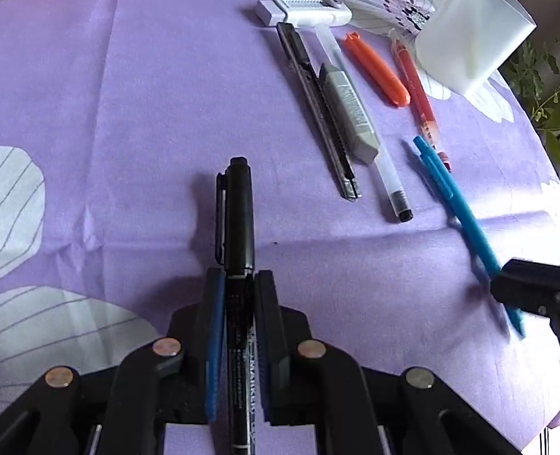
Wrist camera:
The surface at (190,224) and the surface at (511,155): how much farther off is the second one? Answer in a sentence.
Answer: Along the optical axis, the surface at (511,155) is offset behind the surface at (190,224) by 12 cm.
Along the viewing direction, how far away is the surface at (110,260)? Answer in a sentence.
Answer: The scene depth at the surface at (110,260) is 12 cm.
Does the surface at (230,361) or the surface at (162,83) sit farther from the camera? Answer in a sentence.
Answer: Out of the surface at (230,361) and the surface at (162,83), the one further from the camera is the surface at (162,83).
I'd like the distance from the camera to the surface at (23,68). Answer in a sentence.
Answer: Looking through the camera, the surface at (23,68) is about 14 cm away.
